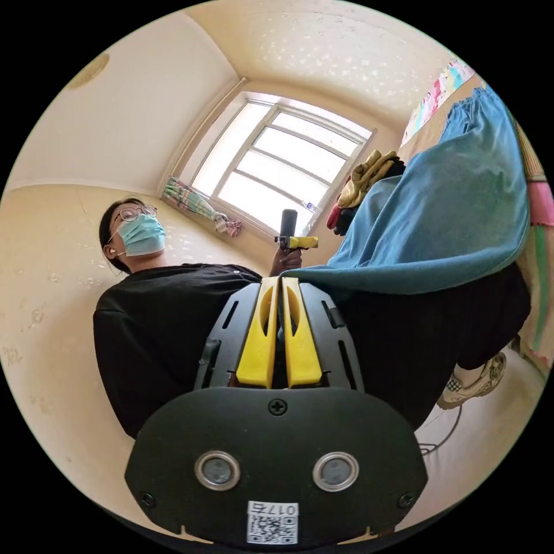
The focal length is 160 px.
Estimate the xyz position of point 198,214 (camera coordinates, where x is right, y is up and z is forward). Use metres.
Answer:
(-1.051, 0.893, 1.909)

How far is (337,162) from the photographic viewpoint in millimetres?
1645

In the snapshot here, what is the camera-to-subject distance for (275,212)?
194.6 cm

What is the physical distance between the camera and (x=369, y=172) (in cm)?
50.6

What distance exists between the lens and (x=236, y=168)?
195.6 centimetres

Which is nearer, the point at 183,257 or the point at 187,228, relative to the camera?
the point at 183,257

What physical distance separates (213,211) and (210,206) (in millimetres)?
106

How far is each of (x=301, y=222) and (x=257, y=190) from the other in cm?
75.4

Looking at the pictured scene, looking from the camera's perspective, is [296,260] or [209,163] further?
[209,163]

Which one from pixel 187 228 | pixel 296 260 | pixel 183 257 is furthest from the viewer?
pixel 187 228

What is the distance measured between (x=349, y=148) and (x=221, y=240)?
82.41 inches

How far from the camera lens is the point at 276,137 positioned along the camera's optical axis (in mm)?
1736

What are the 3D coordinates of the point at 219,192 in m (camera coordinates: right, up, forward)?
(-0.839, 1.310, 2.079)

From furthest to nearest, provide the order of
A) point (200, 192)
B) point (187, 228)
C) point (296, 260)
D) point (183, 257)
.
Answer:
1. point (200, 192)
2. point (187, 228)
3. point (183, 257)
4. point (296, 260)

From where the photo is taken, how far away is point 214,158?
2006 millimetres

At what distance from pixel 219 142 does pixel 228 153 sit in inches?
13.63

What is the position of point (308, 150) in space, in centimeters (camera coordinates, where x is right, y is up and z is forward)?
(41.9, 172.7, 168.8)

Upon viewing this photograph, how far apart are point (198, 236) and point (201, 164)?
1.54 m

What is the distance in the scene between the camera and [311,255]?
180.4 centimetres

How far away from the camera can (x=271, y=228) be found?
1.96 metres

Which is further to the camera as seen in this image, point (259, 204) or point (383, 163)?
point (259, 204)

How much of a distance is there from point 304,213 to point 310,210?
0.11m

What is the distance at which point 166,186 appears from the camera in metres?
1.86
